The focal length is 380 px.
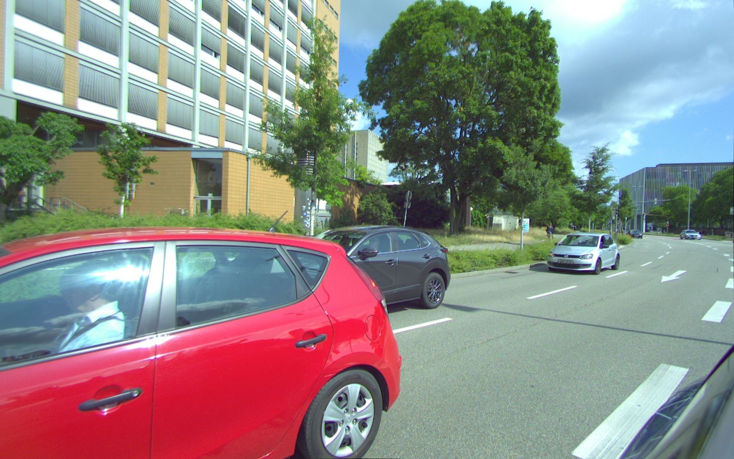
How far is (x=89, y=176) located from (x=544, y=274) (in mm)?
26111

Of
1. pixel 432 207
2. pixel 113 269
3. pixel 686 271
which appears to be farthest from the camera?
pixel 432 207

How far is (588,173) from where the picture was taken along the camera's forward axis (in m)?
25.9

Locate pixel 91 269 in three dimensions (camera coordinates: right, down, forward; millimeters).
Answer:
(-1373, 216, 1928)

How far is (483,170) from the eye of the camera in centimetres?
2486

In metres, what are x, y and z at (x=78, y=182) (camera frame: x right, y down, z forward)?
(-17.97, -2.61, 24.06)

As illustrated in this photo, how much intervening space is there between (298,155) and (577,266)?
34.1 feet

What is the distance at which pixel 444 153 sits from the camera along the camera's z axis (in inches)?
1289

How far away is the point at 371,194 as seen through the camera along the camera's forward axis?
120ft

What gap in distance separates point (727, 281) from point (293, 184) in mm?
12947

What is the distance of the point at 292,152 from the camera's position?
360 inches

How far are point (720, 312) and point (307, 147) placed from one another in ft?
28.6

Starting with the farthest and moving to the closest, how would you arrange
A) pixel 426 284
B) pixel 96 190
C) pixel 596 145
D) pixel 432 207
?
pixel 432 207, pixel 596 145, pixel 96 190, pixel 426 284

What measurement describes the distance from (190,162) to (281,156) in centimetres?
1536

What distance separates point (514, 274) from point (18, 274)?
42.9 ft

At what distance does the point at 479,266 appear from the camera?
519 inches

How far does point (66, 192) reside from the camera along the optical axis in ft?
79.9

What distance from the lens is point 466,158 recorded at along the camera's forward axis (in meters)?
25.1

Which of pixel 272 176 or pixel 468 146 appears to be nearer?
pixel 272 176

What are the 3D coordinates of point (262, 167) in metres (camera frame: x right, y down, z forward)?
(-2.24, -1.25, 8.59)

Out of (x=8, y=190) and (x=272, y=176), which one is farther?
(x=8, y=190)

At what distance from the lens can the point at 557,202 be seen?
58.2 metres

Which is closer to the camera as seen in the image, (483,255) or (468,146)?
(483,255)
